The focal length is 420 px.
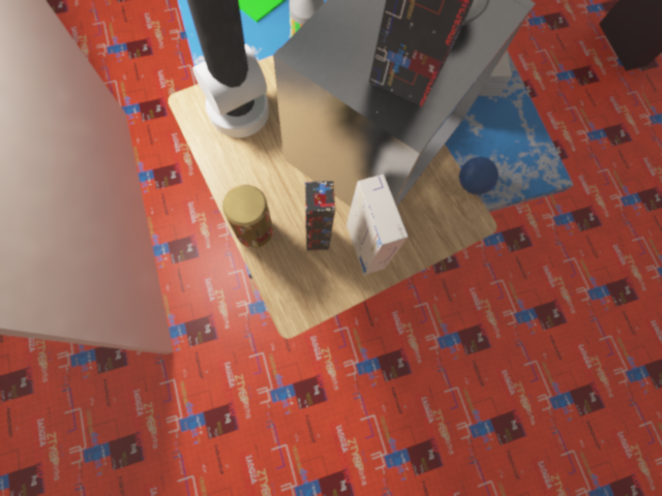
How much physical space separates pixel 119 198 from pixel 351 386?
33.48 inches

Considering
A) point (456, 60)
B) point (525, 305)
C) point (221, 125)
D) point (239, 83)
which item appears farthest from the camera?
point (525, 305)

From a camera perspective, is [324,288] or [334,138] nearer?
[334,138]

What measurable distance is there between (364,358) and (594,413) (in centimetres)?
71.3

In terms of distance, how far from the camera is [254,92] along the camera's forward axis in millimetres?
705

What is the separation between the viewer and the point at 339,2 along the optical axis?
54.6cm

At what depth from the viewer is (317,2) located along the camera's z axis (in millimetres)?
734

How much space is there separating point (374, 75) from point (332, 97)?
5.6cm

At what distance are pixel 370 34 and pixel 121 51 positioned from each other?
4.520 ft

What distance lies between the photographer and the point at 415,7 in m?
0.392

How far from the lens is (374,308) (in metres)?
1.332

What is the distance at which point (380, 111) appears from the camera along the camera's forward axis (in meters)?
0.504

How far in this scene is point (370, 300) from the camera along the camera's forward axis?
4.392 ft

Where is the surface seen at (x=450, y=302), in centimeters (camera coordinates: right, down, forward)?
(38.2, 17.4, 135.0)

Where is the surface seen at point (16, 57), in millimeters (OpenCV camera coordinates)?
(-593, -359, 795)

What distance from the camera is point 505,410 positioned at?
4.155ft

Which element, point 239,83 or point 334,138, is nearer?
point 334,138

